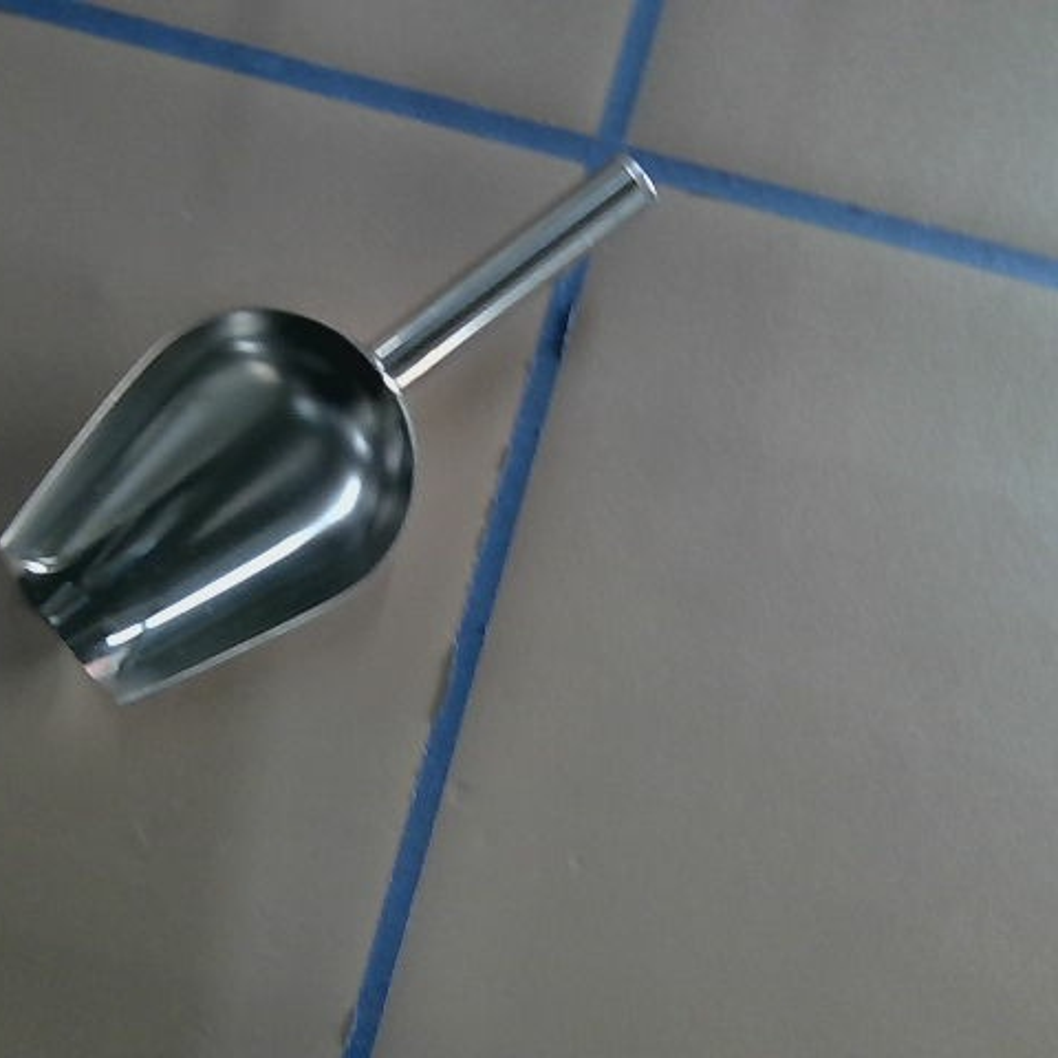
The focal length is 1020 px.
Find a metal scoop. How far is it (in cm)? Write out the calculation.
Position in the image: (232, 490)
Opposite edges: (56, 629), (628, 159)
Apparent span = sqrt((628 - 56)**2 + (629 - 159)**2) = 740 px
True span ~ 23.3 cm
Distance = focal length * true span / apparent span = 1020 * 23.3 / 740 = 32.1 cm
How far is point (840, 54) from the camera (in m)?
0.347
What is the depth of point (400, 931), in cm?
36.1
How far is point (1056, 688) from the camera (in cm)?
35.7
